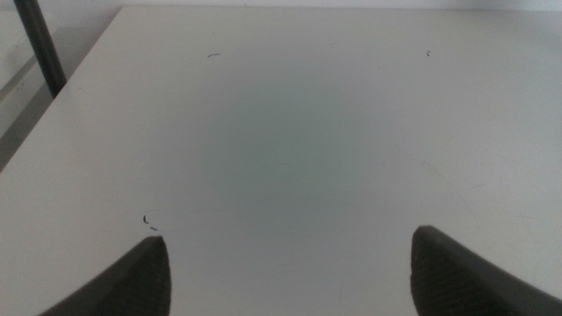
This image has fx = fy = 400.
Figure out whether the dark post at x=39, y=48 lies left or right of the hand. left
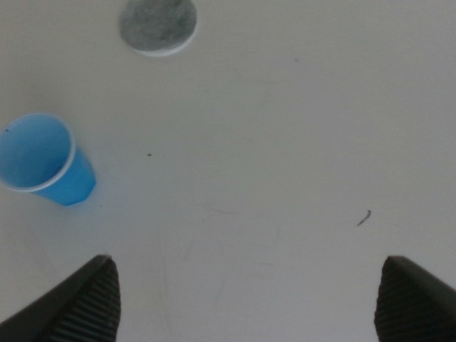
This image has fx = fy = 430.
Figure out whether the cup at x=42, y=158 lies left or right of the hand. left
